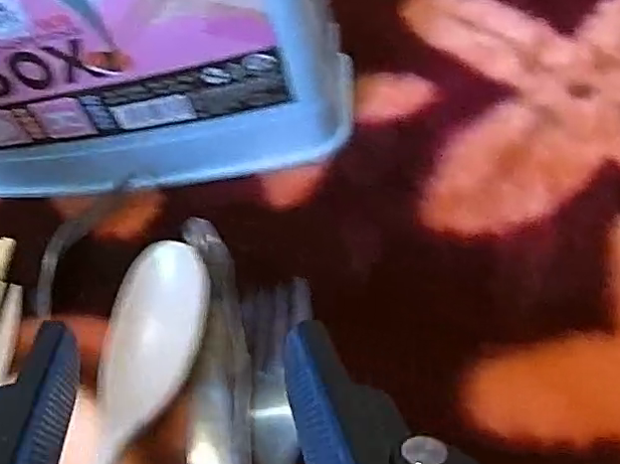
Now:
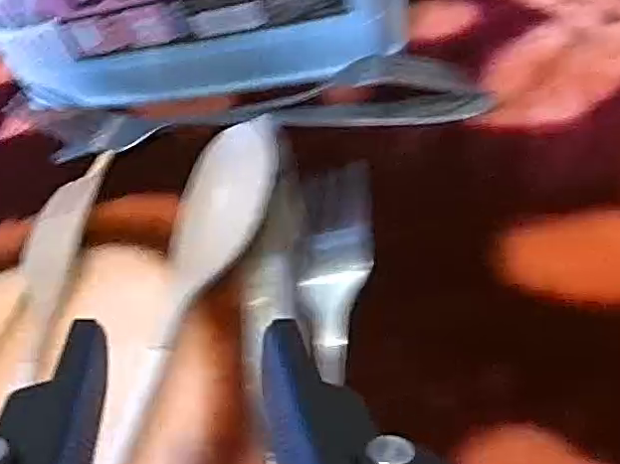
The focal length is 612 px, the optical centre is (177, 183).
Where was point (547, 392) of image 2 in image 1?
out of view
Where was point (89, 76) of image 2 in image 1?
[4, 166]
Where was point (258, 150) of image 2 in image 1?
[192, 270]
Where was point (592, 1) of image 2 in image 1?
[557, 71]
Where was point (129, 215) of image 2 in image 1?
hidden
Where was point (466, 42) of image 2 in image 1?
[419, 125]
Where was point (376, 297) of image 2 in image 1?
hidden
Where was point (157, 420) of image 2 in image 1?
out of view
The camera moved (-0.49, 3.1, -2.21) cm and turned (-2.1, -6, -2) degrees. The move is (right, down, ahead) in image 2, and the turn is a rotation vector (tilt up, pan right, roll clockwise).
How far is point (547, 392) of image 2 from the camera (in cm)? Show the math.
Match in image 1: out of view, so can't triangulate
Estimated depth ≈ 12.4 cm
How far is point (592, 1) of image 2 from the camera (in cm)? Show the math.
Match in image 1: (557, 71)
Lens distortion: too large to triangulate
Estimated depth ≈ 20.2 cm
